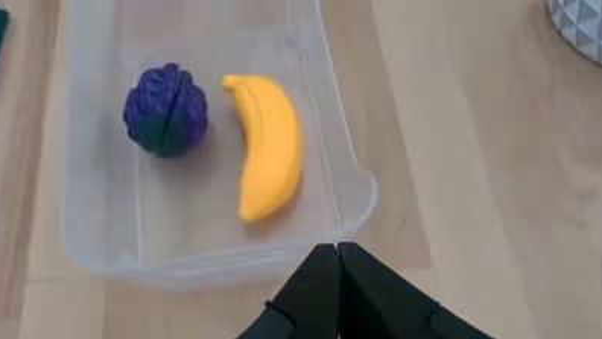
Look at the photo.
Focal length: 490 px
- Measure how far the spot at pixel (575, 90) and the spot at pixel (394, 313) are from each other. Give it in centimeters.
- Around 31.8cm, point to point.
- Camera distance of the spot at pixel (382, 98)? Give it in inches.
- The depth is 13.0in.
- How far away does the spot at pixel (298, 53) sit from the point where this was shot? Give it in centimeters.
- Estimated at 34.7cm.
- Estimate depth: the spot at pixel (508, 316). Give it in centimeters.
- The depth is 26.9cm.
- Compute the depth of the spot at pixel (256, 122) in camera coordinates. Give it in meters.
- Estimated at 0.282m.
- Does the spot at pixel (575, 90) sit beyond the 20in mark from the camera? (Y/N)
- N
